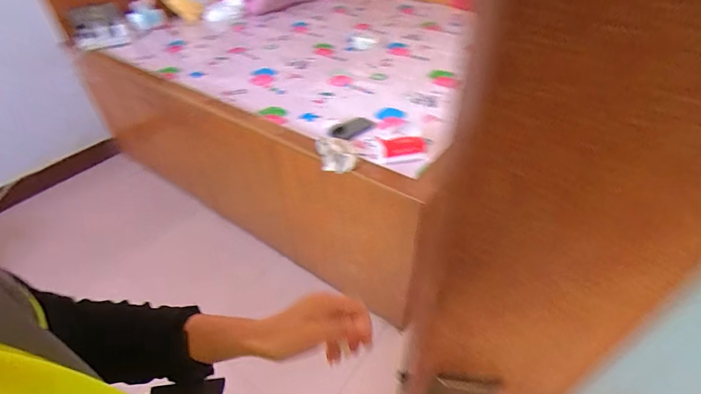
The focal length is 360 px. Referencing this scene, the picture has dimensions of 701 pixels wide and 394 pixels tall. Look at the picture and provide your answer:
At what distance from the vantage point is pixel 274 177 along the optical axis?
4.382 feet

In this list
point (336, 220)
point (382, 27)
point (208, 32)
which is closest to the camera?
point (336, 220)

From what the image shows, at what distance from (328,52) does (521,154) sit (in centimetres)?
161.1

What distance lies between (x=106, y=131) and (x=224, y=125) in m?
1.171

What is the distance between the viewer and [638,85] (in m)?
0.109

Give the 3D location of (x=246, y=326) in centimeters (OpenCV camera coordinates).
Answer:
(-10.5, 13.0, 35.9)

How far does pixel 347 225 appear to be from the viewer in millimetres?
1274

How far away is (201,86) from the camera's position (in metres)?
1.507

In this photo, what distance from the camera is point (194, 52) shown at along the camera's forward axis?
174.3 cm

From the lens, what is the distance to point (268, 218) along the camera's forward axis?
1.538m

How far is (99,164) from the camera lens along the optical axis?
2199 mm

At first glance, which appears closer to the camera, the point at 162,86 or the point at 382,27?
the point at 162,86

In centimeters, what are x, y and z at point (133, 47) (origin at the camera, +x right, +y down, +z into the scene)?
(-120.6, -83.1, 198.4)

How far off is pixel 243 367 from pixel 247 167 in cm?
73.5

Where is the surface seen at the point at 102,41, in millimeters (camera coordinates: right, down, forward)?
(-1352, -848, 1945)

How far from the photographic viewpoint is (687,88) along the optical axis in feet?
0.354

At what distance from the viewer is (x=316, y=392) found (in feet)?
4.049

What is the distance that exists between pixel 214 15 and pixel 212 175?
1010 mm

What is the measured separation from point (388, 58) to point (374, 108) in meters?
0.344

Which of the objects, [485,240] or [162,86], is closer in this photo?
[485,240]

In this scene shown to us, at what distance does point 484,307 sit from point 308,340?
206 millimetres

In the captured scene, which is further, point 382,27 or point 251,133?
point 382,27

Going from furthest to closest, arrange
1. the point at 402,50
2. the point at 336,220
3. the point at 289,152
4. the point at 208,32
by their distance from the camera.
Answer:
the point at 208,32
the point at 402,50
the point at 336,220
the point at 289,152
